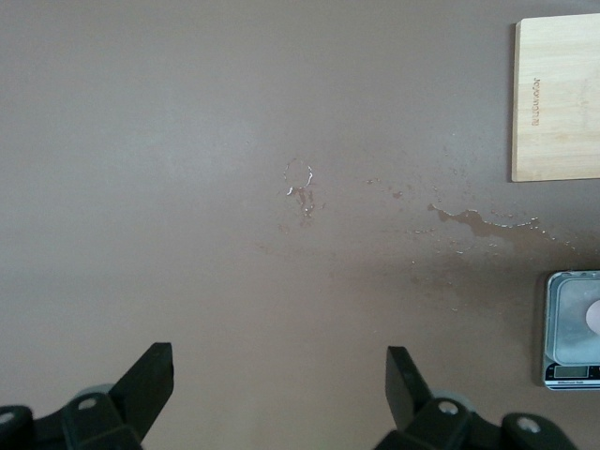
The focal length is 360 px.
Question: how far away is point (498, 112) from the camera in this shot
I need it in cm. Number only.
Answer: 56.4

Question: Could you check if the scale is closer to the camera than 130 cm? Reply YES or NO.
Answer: YES.

